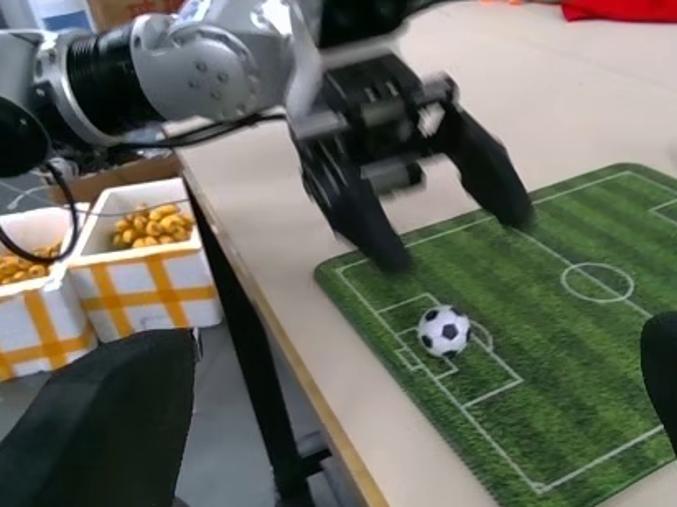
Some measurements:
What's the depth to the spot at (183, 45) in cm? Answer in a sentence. The spot at (183, 45) has a depth from the camera of 34.3 centimeters.
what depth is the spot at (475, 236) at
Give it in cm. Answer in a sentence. The camera is separated from the spot at (475, 236) by 36.7 centimeters.
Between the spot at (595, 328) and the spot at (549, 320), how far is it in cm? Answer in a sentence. In the real scene, the spot at (549, 320) and the spot at (595, 328) are separated by 2.1 centimeters, point to point.
